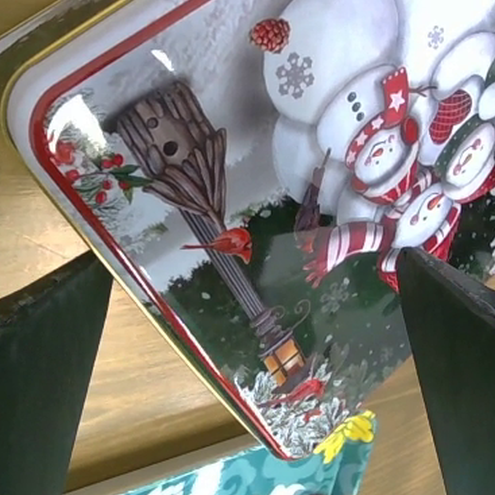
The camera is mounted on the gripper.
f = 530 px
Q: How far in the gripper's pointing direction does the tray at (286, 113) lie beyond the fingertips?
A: 1.6 centimetres
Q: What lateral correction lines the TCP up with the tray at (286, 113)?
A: Right 0.9 centimetres
